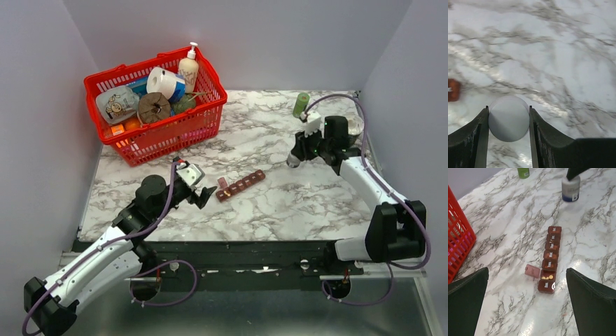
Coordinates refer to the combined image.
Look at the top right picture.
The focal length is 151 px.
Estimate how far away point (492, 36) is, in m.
0.28
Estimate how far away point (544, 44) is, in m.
0.28
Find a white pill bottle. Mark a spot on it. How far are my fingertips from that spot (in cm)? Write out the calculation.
Where the fingertips would meet: at (510, 112), depth ≈ 14.9 cm
White pill bottle: at (509, 118), depth ≈ 13.7 cm
Forward = object depth - fingertip depth = 13.7 - 14.9 = -1.2 cm
Right of the fingertips ≈ -0.1 cm
Down from the fingertips ≈ 0.4 cm
Total distance = √(forward² + right² + down²) = √((-1.2)² + (-0.1)² + 0.4²) = 1.3 cm
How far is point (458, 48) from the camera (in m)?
0.28
